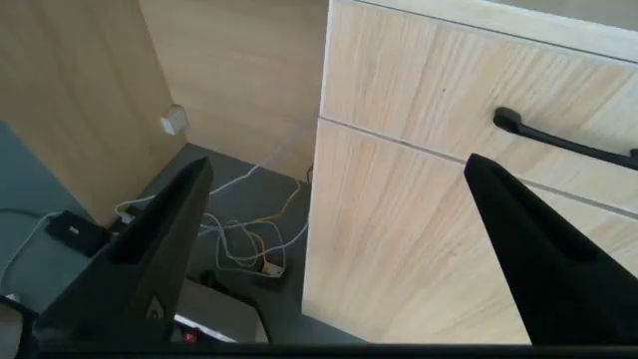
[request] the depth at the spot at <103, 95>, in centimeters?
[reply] Roughly 99.7 cm
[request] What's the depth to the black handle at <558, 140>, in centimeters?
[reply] Roughly 28.7 cm
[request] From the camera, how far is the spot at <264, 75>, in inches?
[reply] Roughly 40.1 in
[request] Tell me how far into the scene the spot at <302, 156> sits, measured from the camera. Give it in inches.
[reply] Roughly 49.6 in
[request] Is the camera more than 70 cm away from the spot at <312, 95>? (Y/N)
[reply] Y
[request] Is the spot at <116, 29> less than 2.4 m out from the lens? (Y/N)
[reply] Y
